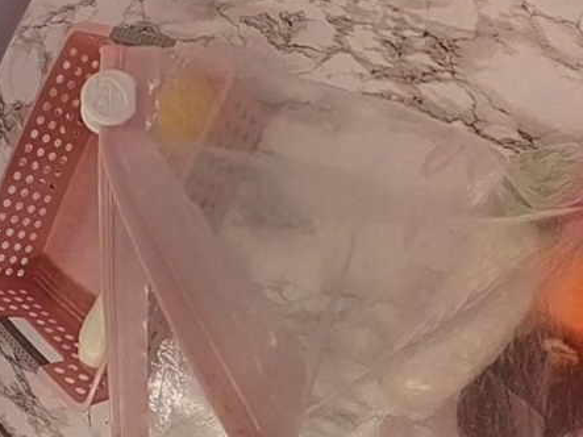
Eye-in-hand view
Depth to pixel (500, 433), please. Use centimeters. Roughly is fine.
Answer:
About 27 cm.
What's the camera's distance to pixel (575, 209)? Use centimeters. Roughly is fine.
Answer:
About 27 cm.
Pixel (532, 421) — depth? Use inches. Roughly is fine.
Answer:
About 10 in.
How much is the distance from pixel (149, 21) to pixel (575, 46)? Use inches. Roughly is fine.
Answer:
About 16 in.
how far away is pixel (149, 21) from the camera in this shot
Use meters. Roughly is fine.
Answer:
About 0.45 m.
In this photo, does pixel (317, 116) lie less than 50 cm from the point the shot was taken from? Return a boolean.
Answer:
True
